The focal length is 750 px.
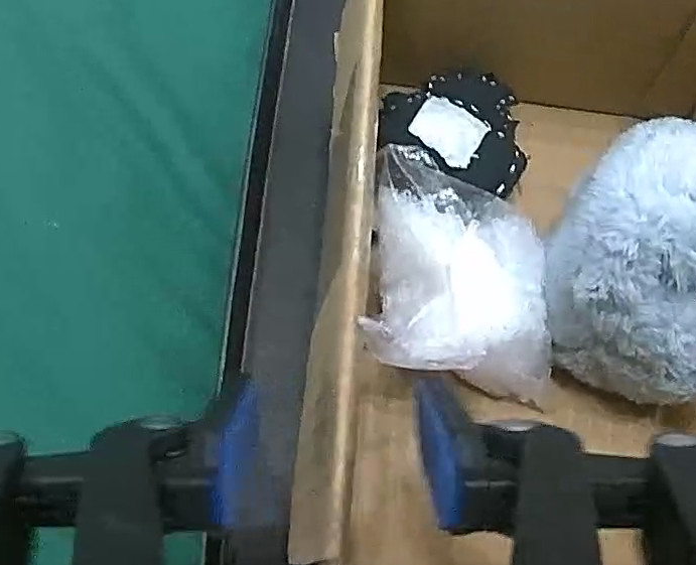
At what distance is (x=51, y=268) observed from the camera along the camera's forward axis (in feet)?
0.883

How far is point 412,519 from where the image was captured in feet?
0.739

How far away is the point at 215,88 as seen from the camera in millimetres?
306

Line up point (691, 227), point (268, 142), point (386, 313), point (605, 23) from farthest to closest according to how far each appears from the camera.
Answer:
1. point (268, 142)
2. point (605, 23)
3. point (386, 313)
4. point (691, 227)

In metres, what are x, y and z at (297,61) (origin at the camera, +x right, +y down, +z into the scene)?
(-0.021, -0.092, 0.303)

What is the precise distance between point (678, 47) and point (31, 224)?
260 millimetres

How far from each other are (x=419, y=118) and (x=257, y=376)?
0.342ft

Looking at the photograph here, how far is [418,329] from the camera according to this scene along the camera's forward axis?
0.208 meters

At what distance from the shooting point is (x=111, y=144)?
0.961 feet

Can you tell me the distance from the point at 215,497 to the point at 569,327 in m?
0.145

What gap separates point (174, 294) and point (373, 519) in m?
0.107

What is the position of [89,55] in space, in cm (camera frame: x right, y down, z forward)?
(-11.7, -10.0, 31.2)

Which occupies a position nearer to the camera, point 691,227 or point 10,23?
point 691,227

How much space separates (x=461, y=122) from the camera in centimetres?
25.6

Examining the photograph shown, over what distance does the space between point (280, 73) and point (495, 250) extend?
0.126 meters

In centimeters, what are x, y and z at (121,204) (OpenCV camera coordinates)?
(-8.8, -2.9, 28.2)

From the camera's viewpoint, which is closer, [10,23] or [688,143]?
[688,143]

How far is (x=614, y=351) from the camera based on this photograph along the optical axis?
210 millimetres

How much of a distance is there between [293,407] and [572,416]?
0.302 ft

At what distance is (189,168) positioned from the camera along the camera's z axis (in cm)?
29.0

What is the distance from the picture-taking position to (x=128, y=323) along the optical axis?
262 millimetres

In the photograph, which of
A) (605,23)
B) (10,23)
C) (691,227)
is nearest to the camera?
(691,227)

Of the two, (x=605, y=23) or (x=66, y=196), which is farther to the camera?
(x=66, y=196)
